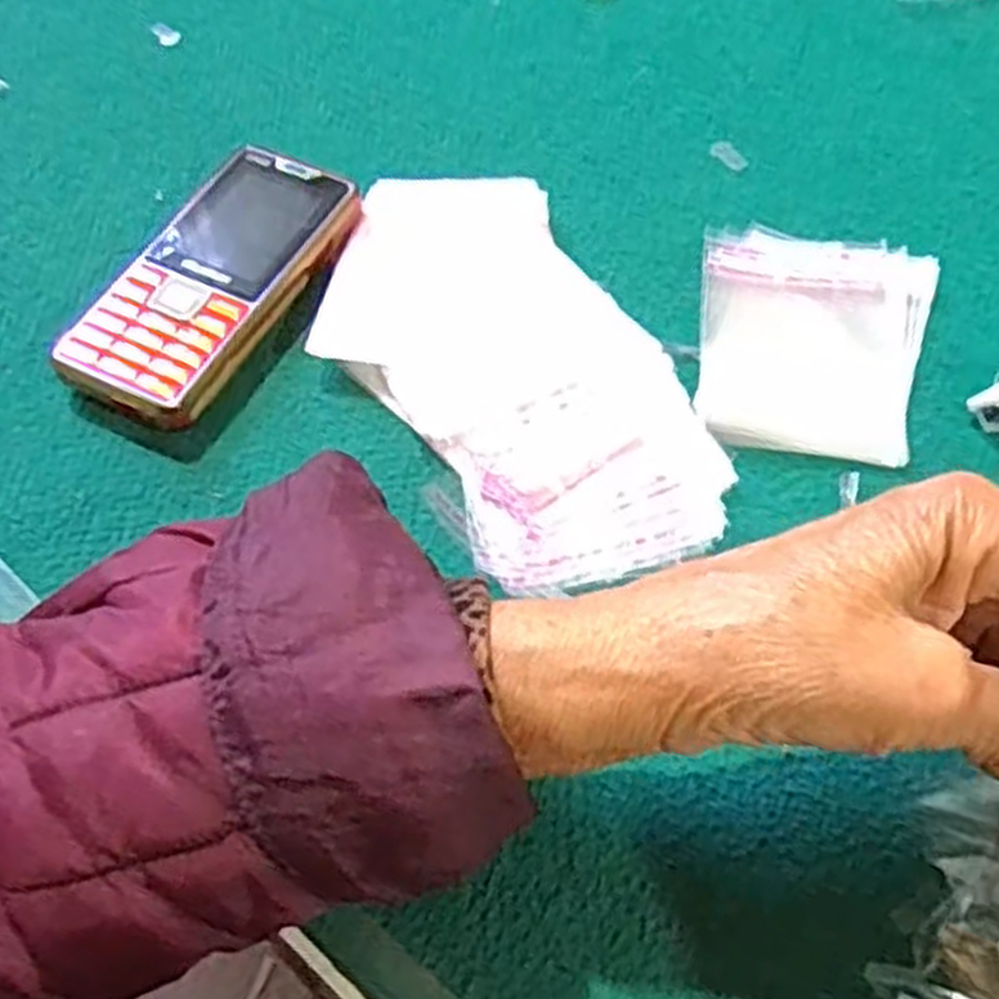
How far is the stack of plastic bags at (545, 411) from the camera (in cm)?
36.6
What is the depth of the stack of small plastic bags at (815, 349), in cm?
36.9
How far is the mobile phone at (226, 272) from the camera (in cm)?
38.2
